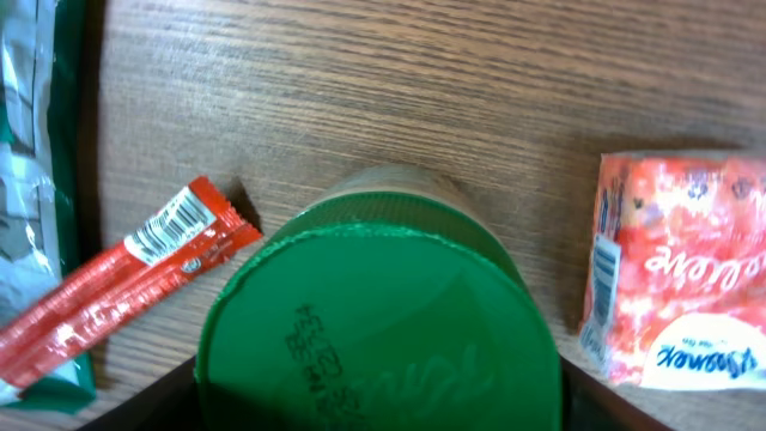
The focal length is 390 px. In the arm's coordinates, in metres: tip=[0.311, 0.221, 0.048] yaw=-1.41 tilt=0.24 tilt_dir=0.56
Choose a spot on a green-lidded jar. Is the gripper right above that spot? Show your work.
Green-lidded jar: at (376, 333)
Going straight down, the gripper lands at: (394, 273)
Offset right in the image ≈ 0.002 m
Offset up in the image ≈ 0.021 m, after correcting for the viewing angle (in raw pixels, the point is below the landing spot)
Image right, in the arm's axes = (cos(yaw), sin(yaw)) = (cos(-1.41), sin(-1.41)) = (0.160, -0.987)
Image up, in the arm's axes = (-sin(yaw), cos(yaw)) = (0.987, 0.160)
Move = offset right · image right + offset up · image up = 0.002 · (0.160, -0.987) + 0.021 · (0.987, 0.160) = (0.021, 0.001) m
Target = tip + move = (0.311, 0.221) + (0.021, 0.001) = (0.332, 0.222) m
Length of the move = √(0.021² + 0.001²) = 0.021 m
Lined up (within 0.02 m)? 0.021 ≥ 0.02, so no
